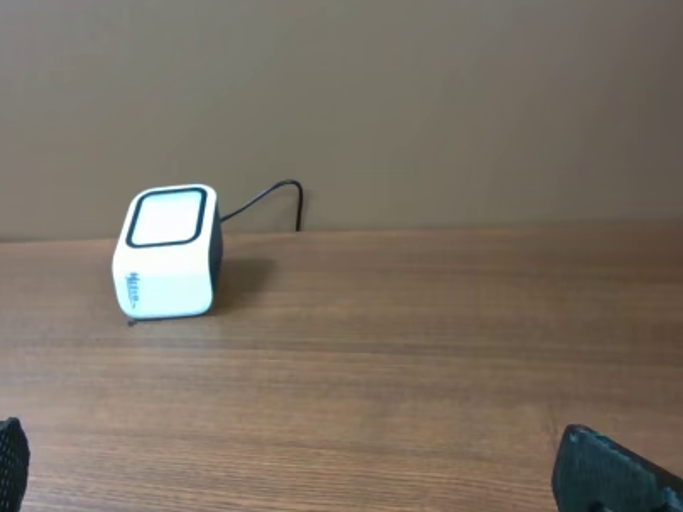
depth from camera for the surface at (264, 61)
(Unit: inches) 21.8 inches
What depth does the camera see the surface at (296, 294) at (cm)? 51.5 centimetres
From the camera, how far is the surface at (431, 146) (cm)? 58.2 centimetres
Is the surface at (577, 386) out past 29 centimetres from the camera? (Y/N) Y
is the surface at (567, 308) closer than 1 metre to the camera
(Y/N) Y
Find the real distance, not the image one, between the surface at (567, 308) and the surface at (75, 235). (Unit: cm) 57.3 centimetres
